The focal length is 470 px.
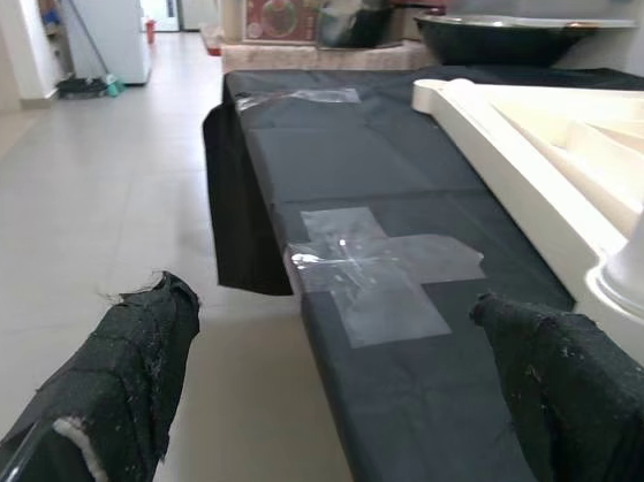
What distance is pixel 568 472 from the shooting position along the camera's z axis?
73mm

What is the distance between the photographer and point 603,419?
0.07 meters

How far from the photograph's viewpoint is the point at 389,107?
640 millimetres

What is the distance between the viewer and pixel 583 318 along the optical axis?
8.1 centimetres

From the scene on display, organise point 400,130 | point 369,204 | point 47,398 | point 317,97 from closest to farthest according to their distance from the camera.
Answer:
1. point 47,398
2. point 369,204
3. point 400,130
4. point 317,97

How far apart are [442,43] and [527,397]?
102.9 centimetres

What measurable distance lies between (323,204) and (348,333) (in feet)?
0.50

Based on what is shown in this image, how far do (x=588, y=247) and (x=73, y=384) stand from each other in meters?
0.28

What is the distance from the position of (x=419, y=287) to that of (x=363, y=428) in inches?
4.31

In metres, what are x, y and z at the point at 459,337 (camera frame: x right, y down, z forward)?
(0.071, 0.050, 0.245)

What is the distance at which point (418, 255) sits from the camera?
313 mm

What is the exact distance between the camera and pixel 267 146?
49.3 cm

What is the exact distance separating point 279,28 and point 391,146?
30.99 inches

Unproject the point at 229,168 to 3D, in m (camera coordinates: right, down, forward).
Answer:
(-0.182, -0.144, 0.920)

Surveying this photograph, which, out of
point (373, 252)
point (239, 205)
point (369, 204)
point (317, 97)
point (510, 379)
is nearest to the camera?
point (510, 379)

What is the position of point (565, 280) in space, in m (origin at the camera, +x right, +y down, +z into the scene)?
(0.151, 0.024, 0.293)

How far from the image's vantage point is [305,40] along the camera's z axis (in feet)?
3.83

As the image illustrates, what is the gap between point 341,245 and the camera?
0.32m

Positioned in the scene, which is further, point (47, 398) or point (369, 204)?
point (369, 204)

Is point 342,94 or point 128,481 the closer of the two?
point 128,481

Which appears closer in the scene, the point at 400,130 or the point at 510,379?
the point at 510,379

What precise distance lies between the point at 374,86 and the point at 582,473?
2.418 feet

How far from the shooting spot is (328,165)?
452mm
